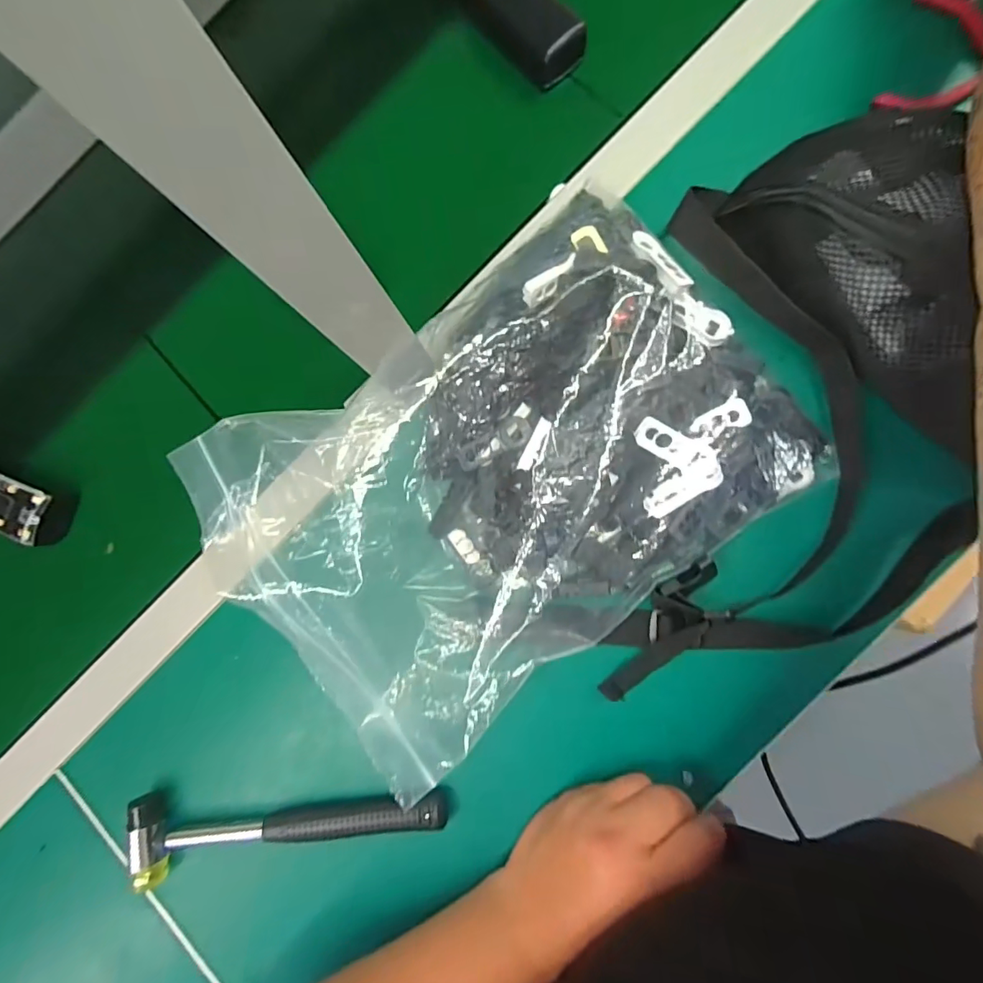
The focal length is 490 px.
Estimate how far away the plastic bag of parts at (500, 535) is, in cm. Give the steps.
Edge pixels: (290, 642), (718, 308)
Physical span ≈ 36.4 cm
Span in pixels = √((718 - 290)² + (642 - 308)²) = 543 px
Depth = focal length × physical span / span in pixels = 490 × 36.4 / 543 = 32.8 cm
